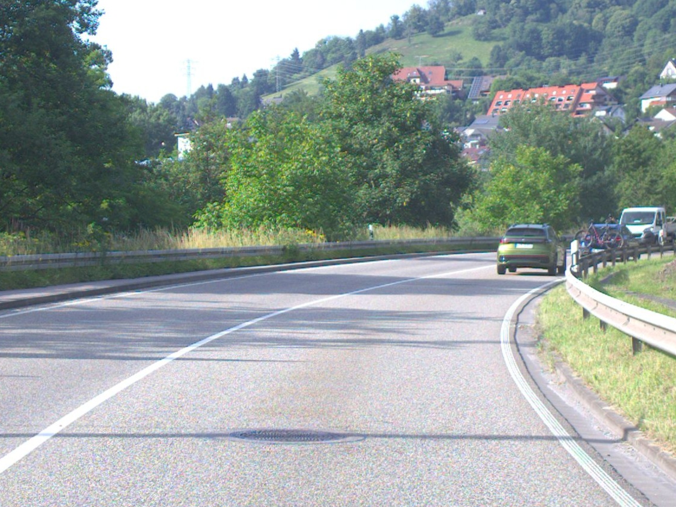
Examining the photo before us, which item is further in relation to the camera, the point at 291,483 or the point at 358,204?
the point at 358,204

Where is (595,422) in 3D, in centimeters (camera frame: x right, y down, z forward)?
(211, 137, 1685)

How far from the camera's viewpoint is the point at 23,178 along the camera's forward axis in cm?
4925

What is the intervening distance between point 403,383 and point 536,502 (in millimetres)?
8229

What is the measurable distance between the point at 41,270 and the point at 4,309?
859cm

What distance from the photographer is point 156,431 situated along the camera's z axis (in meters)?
15.2

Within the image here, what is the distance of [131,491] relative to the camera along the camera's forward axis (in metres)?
11.9

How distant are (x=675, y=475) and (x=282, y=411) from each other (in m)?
4.48

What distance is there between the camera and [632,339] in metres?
22.9

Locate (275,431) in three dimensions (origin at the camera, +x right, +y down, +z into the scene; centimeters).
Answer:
(-46, 132, 1521)

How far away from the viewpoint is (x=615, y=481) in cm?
1281

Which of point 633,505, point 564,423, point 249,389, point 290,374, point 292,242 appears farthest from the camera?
point 292,242

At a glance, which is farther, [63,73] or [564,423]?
[63,73]

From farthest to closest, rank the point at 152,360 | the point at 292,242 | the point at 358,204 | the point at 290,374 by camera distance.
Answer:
the point at 358,204, the point at 292,242, the point at 152,360, the point at 290,374

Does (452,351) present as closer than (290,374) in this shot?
No

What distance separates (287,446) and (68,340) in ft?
37.9

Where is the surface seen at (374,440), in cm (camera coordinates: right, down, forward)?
(26, 134, 1480)

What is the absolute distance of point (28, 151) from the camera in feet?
155

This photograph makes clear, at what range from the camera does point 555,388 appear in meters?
20.3

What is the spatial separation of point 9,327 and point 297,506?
16983mm

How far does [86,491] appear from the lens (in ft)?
38.8

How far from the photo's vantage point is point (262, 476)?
12.6m

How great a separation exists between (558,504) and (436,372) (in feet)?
33.1
